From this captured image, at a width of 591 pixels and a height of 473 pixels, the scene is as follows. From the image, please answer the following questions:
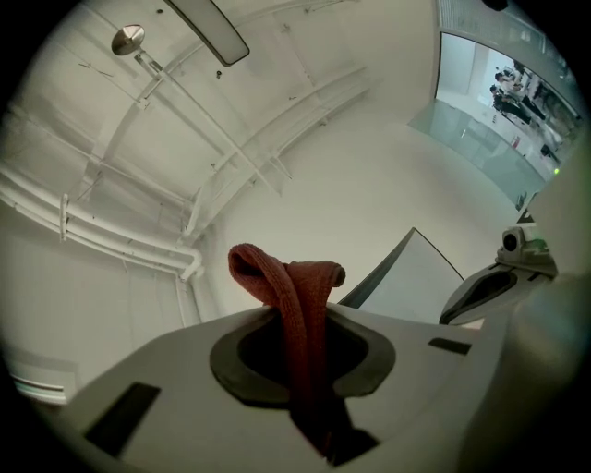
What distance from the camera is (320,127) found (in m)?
1.77

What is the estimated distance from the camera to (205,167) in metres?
1.43

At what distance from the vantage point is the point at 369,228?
1.07m

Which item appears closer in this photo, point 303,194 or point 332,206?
point 332,206

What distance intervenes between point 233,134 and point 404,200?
1.95 metres

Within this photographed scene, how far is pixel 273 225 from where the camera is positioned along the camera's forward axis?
149.5 cm

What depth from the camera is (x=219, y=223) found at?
1.96 meters

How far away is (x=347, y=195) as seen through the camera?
1.25 metres

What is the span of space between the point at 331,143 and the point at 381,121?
0.79 meters

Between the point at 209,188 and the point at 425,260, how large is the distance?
2.12 m

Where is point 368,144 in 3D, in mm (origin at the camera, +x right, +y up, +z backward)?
(832, 1045, -1337)

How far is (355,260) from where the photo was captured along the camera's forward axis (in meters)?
1.04

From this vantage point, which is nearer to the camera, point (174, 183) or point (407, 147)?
point (407, 147)

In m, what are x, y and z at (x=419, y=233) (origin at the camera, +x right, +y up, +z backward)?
(0.693, 0.010, -0.636)

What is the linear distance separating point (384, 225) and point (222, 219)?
2072 millimetres

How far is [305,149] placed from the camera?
1721 millimetres

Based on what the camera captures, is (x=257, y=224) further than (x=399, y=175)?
Yes
